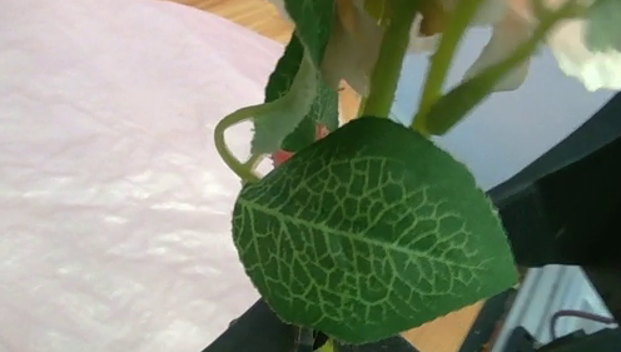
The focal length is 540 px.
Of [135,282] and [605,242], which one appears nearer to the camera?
[605,242]

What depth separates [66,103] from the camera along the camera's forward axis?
502 mm

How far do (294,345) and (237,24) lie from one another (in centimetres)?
64.9

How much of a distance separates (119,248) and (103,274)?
0.027 m

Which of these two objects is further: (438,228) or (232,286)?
(232,286)

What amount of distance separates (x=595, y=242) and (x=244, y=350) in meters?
0.170

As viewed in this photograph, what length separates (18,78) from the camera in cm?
49.2

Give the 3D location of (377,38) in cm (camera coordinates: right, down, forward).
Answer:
(1.2, -2.4, 9.6)

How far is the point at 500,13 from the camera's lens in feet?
0.287

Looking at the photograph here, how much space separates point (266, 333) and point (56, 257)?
37.3 cm

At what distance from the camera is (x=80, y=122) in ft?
1.632

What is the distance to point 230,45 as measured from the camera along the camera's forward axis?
656mm

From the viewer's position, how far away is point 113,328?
1.332 feet

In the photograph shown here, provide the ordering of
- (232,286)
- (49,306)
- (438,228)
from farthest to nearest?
1. (232,286)
2. (49,306)
3. (438,228)

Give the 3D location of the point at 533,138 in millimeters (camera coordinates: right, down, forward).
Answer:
(309, -52, 737)

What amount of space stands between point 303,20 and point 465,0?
26mm

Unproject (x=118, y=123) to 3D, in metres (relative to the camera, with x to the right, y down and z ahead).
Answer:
(-0.179, -0.048, 0.515)

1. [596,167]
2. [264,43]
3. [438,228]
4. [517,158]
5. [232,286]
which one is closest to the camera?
[438,228]

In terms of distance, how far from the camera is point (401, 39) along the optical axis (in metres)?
0.094

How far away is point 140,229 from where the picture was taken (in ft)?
1.522

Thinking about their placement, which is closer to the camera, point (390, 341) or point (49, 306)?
point (390, 341)

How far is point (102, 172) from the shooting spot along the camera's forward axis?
1.568ft

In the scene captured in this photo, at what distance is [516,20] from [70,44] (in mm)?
537
